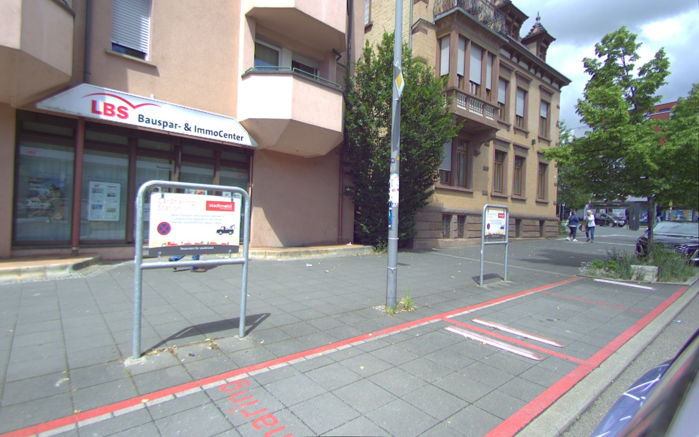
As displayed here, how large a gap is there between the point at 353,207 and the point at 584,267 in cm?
862

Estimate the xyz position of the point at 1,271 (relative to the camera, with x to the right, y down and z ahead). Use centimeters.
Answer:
(-572, 91, 602)

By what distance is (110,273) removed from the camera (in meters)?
6.76

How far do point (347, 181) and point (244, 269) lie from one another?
19.4 feet

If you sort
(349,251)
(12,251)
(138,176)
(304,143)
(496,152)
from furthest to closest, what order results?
(496,152) > (349,251) > (304,143) > (138,176) > (12,251)

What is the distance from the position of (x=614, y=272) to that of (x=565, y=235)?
14.2 meters

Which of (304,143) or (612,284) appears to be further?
(304,143)

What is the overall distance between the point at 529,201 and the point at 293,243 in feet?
45.5

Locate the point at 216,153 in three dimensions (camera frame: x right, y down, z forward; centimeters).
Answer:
(-350, -158, 982)

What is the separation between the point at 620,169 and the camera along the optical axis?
10848 mm

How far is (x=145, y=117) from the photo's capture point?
7928 millimetres

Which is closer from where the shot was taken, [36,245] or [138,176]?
[36,245]

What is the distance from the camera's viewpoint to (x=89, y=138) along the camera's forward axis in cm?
817

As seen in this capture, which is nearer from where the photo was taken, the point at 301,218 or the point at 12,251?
the point at 12,251

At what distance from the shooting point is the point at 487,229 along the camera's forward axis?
292 inches

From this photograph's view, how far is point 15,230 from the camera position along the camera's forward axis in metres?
7.19

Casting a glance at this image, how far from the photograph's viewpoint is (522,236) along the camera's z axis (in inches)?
725

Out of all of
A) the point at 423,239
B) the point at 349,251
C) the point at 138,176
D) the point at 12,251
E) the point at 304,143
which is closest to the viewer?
the point at 12,251

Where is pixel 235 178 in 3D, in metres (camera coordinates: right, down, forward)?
(-3.22, -1.02, 10.63)

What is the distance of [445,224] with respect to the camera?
1472 cm

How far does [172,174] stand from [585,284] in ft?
33.3

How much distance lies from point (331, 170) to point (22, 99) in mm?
7866

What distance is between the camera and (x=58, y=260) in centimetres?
675
